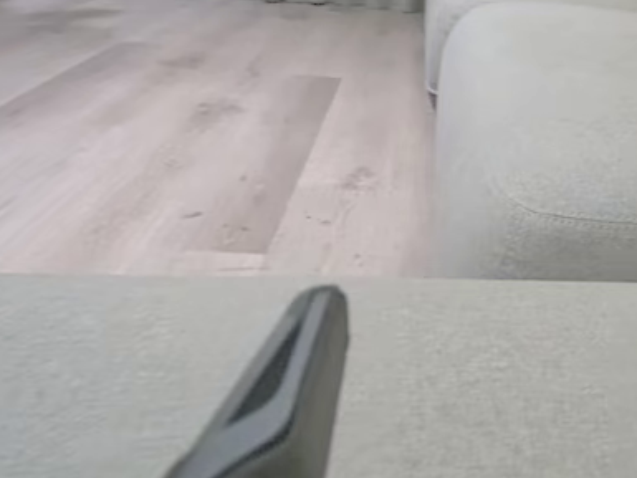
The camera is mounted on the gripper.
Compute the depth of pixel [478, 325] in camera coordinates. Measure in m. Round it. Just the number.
0.36

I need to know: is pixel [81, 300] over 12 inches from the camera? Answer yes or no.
Yes.

